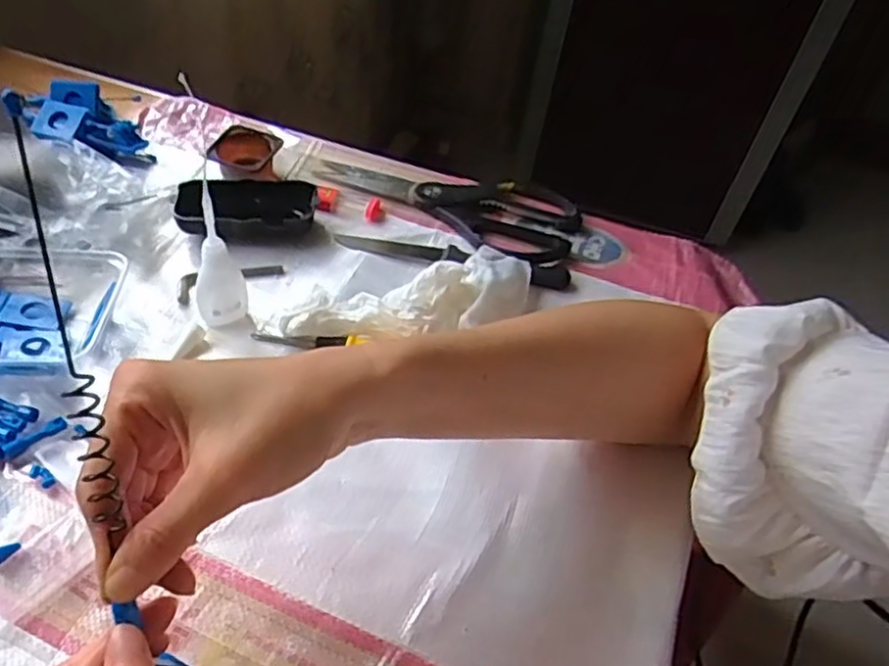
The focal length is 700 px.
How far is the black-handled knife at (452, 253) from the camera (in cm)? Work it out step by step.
Edge pixels: (334, 237), (571, 279)
Physical size across the view ≈ 18.4 cm
Size in pixels = sqrt((571 - 334)^2 + (279 - 237)^2) = 241 px
Distance = focal length * physical size / size in pixels = 700 * 18.4 / 241 = 53.4 cm
